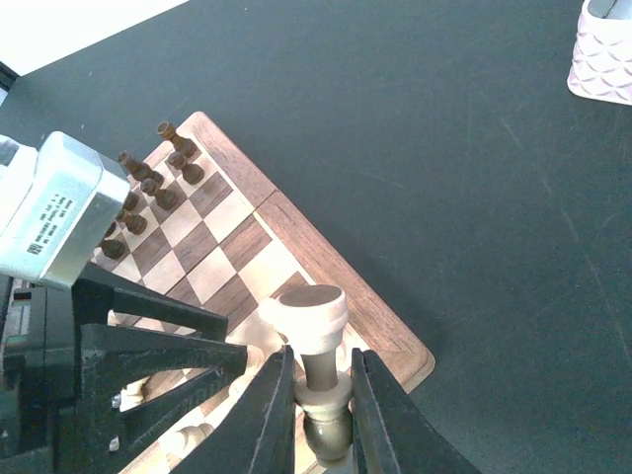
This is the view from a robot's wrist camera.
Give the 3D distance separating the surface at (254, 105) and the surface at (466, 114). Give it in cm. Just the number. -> 18.9
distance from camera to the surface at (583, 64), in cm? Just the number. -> 21.0
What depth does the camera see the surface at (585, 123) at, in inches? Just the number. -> 8.6
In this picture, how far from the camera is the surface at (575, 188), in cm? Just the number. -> 20.5
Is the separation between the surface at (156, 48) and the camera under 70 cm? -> yes
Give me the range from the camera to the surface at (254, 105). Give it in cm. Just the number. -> 35.4
